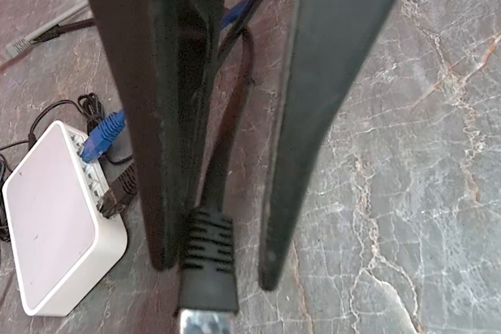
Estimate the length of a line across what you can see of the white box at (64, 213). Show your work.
Real size ≈ 11.0 cm
Endpoints: (49, 126), (79, 301)
Apparent size = √((79 − 49)² + (301 − 126)²) = 178 px
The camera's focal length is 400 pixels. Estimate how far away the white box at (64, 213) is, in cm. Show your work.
Distance from the camera = focal length × real size / apparent size = 400 × 11.0 / 178 = 24.7 cm
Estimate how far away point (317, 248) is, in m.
0.200
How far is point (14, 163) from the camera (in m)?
0.345
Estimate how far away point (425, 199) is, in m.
0.191
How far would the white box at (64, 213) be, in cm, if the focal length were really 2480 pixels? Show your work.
Distance from the camera = focal length × real size / apparent size = 2480 × 11.0 / 178 = 153.3 cm
